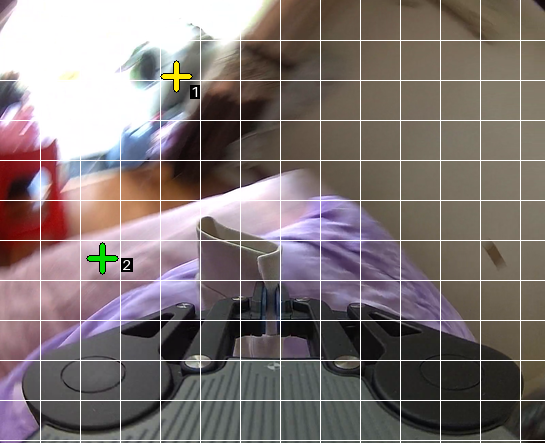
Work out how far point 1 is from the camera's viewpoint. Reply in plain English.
Looking through the camera, point 1 is about 139.5 cm away.
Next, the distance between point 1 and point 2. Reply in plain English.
The distance of point 1 from point 2 is about 150.8 cm.
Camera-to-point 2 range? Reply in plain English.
The distance between the lens and point 2 is 39.2 cm.
